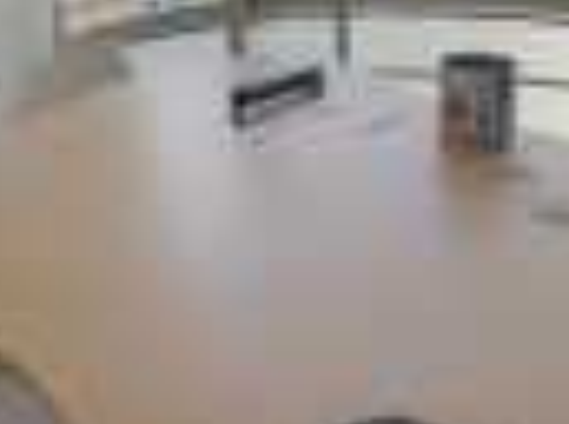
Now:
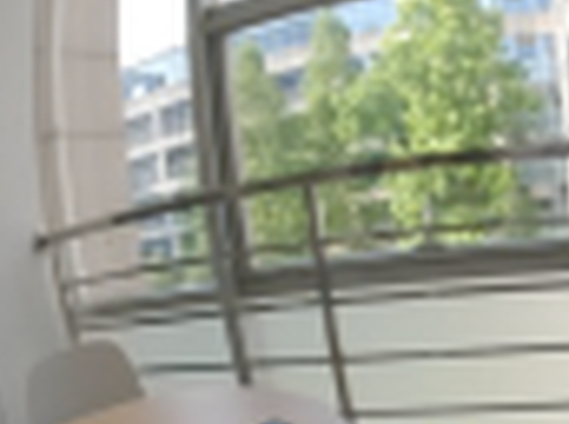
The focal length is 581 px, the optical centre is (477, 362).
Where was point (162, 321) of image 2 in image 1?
[157, 37]
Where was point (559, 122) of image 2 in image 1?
out of view
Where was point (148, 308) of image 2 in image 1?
[144, 26]
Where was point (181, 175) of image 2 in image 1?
out of view
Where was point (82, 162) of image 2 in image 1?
out of view
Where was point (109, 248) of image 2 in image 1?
out of view
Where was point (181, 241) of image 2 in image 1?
out of view
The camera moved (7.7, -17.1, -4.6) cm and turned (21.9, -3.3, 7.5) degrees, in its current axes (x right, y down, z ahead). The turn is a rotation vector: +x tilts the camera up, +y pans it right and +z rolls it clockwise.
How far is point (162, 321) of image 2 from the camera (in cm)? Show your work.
Match in image 1: (157, 37)
Lens distortion: too large to triangulate
Depth ≈ 210.4 cm
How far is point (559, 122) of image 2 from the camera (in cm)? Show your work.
Match in image 1: out of view, so can't triangulate
Depth ≈ 174.4 cm
